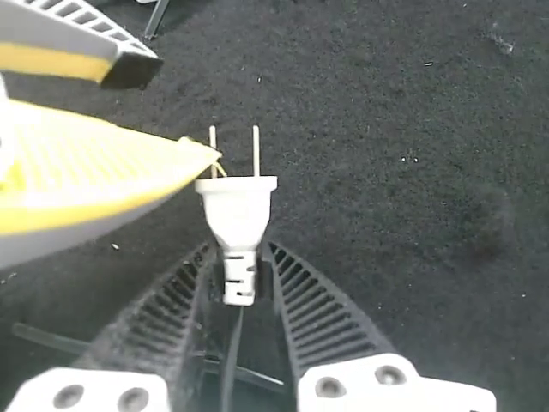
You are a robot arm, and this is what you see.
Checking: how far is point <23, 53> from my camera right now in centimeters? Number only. 9.2
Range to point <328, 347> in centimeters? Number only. 8.5
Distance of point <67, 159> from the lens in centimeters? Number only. 7.2
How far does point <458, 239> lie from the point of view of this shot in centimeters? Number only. 19.2
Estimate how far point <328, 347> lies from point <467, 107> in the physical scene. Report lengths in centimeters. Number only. 18.4
